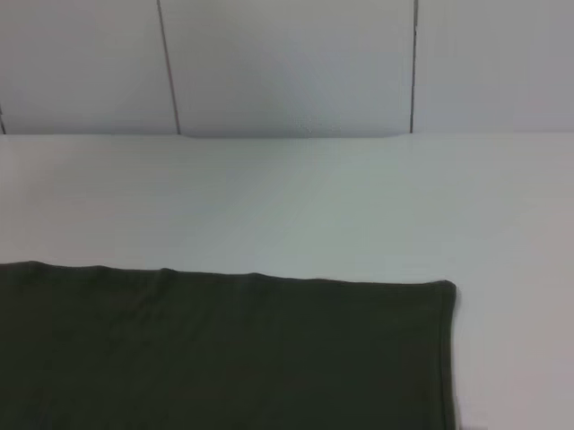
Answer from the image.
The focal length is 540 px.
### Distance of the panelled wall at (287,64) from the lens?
32.4 inches

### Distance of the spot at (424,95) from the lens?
31.4 inches

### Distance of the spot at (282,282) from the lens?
18.5 inches

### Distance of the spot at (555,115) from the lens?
30.4 inches

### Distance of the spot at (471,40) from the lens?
29.6 inches

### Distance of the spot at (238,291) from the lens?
18.2 inches

